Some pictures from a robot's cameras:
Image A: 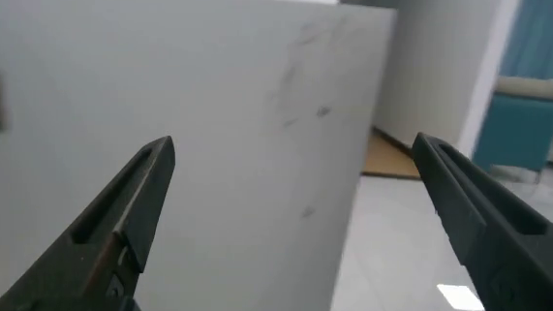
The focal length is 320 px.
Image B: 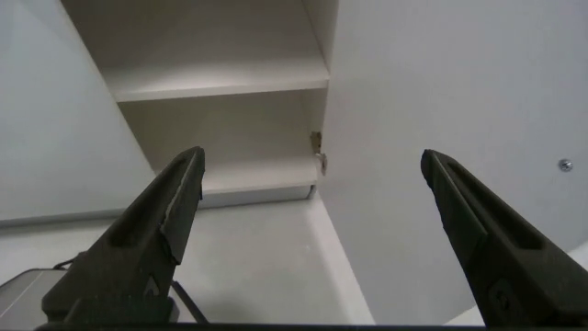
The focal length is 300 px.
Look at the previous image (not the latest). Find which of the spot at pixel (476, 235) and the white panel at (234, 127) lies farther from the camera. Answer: white panel at (234, 127)
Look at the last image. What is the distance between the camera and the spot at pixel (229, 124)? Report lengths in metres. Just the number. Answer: 0.830
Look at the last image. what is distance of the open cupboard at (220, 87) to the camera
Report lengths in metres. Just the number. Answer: 0.529
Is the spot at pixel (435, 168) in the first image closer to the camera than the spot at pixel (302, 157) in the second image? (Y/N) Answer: Y
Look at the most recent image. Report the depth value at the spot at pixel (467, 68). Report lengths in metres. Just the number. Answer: 0.231
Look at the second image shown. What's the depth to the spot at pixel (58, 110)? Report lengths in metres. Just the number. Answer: 0.489
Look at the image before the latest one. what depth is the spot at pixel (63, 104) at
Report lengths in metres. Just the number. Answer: 0.339
